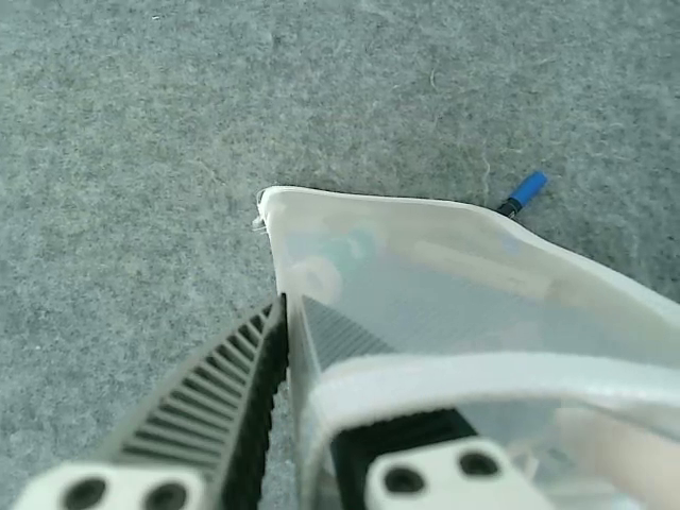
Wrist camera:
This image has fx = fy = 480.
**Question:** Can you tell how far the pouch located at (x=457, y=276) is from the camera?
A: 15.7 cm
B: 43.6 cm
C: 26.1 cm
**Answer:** C: 26.1 cm

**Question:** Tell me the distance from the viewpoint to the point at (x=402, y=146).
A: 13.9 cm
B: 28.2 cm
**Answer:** B: 28.2 cm

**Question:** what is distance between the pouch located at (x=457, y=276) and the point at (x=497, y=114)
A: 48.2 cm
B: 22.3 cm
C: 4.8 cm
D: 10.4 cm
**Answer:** D: 10.4 cm

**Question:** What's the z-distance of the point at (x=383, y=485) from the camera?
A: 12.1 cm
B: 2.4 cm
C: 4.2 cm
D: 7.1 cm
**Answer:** D: 7.1 cm

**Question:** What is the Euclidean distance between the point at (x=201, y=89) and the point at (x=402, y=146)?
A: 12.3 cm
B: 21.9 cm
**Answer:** A: 12.3 cm

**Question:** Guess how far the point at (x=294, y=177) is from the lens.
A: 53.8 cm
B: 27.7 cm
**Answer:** B: 27.7 cm

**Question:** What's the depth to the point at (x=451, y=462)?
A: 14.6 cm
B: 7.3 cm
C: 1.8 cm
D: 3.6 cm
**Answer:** B: 7.3 cm

